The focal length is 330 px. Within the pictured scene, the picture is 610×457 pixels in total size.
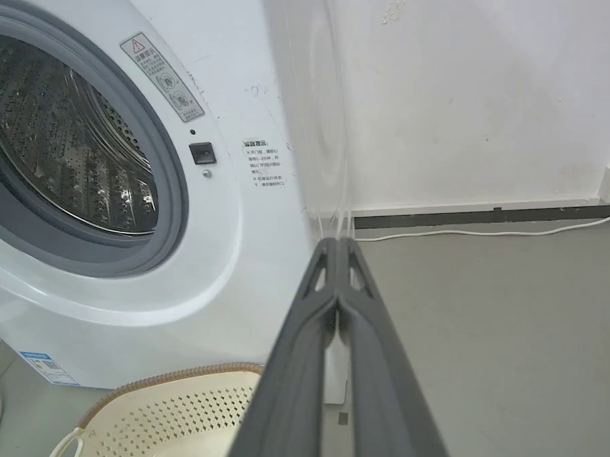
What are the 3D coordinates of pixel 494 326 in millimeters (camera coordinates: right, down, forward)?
(391, 203, 647)

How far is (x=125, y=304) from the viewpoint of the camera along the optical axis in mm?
515

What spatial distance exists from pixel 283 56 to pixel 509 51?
2.122 ft

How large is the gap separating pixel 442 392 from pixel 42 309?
673mm

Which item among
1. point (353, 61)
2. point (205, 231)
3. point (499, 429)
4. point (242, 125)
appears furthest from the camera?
point (353, 61)

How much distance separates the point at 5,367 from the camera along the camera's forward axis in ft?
2.62

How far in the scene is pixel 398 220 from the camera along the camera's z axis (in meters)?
0.94

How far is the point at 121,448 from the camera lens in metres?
0.53

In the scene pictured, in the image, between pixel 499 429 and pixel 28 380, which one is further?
pixel 28 380

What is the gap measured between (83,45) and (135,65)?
0.163ft

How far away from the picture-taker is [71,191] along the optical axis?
59.1cm

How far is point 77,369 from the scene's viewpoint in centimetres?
63.4

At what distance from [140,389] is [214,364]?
0.12 meters

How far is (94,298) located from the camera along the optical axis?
521mm

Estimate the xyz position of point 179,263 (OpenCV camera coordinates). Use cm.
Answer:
(-16.3, 4.5, 44.3)

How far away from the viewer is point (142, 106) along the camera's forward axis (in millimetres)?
326

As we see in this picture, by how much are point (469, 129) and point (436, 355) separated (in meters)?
0.53

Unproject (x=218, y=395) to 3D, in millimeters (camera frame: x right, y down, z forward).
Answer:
(-138, 268, 537)

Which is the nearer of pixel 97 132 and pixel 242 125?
pixel 242 125

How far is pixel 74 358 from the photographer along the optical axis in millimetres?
610

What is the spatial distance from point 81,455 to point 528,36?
107.9 cm

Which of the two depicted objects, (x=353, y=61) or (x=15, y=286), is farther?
(x=353, y=61)

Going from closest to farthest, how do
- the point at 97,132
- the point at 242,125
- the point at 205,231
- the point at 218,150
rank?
the point at 242,125 → the point at 218,150 → the point at 205,231 → the point at 97,132
